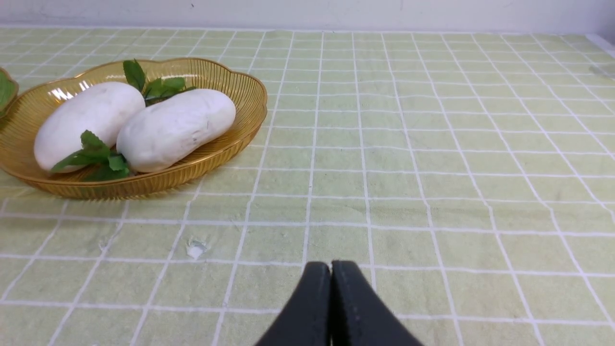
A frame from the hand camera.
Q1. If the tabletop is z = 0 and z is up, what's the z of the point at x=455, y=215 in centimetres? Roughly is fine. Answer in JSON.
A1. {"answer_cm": 0}

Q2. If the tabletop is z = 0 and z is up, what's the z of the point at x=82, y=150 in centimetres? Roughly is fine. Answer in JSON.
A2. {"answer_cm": 4}

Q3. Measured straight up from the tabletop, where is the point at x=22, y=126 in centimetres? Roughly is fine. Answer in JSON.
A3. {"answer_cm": 2}

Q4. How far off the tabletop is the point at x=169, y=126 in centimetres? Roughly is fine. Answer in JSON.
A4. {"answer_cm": 4}

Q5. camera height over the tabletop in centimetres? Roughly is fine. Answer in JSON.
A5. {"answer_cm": 23}

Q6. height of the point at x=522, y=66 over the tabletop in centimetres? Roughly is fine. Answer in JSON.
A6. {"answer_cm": 0}

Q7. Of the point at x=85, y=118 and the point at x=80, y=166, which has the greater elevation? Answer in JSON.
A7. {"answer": "point at x=85, y=118"}

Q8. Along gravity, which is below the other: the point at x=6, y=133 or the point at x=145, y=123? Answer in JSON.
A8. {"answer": "point at x=6, y=133"}

